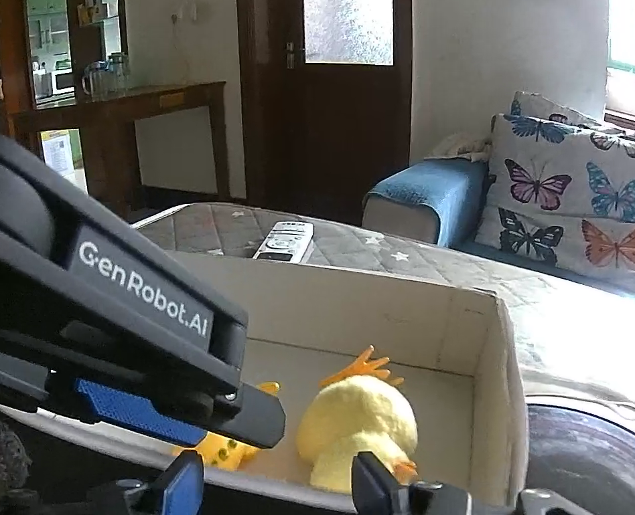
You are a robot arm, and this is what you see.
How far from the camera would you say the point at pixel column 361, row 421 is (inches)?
about 8.9 inches
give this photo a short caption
robot gripper over a box of yellow toys
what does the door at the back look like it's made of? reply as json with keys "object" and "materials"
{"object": "door", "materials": ["dark wood", "textured glass"]}
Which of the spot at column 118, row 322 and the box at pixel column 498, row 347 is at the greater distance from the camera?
the box at pixel column 498, row 347
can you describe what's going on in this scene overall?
a black gripper is reaching in over an open box with a couple of yellow toys inside, in what looks like a living room. behind the box there's a quilted grey cover with a pale handset on it, and a blue-covered sofa with butterfly cushions. a dark door and a wooden table stand against the far wall.
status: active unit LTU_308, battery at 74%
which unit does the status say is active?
the active unit is LTU_308.
